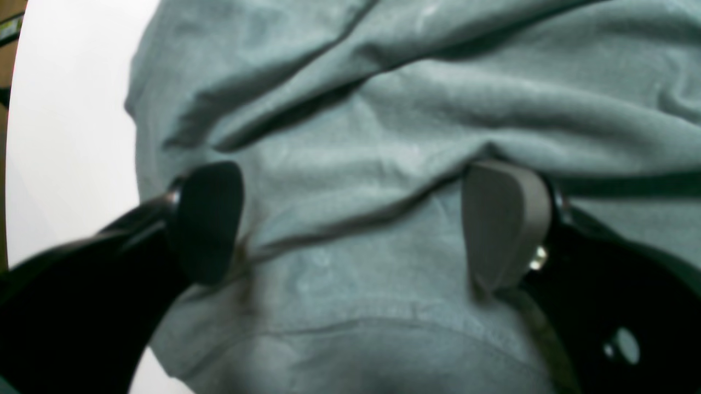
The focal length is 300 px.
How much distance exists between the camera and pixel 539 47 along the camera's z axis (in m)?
0.089

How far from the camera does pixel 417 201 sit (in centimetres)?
9.9

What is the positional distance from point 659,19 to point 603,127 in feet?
0.109

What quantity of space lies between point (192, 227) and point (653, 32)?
13.2 cm

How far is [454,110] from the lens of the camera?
3.65 inches

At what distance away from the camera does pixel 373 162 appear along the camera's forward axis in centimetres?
10.0

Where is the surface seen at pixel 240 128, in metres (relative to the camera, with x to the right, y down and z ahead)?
(-0.045, -0.027, 0.115)

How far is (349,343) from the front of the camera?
100 mm

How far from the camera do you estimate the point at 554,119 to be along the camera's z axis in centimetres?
8.5

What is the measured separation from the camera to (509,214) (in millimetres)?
68

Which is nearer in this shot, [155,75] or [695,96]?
[695,96]

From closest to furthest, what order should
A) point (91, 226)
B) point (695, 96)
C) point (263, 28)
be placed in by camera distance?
1. point (695, 96)
2. point (263, 28)
3. point (91, 226)

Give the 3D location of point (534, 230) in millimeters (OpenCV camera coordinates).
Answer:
(37, 6, 62)

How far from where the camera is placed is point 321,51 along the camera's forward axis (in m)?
0.105

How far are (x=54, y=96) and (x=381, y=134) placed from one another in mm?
212

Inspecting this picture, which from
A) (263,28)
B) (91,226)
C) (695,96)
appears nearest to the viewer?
(695,96)

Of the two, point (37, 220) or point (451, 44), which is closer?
point (451, 44)

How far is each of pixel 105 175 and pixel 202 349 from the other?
118 mm

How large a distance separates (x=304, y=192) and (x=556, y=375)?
0.319 ft

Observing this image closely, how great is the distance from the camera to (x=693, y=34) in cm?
7.6

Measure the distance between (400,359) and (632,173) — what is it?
86 mm

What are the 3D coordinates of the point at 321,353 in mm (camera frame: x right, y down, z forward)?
(-12, 53, 103)
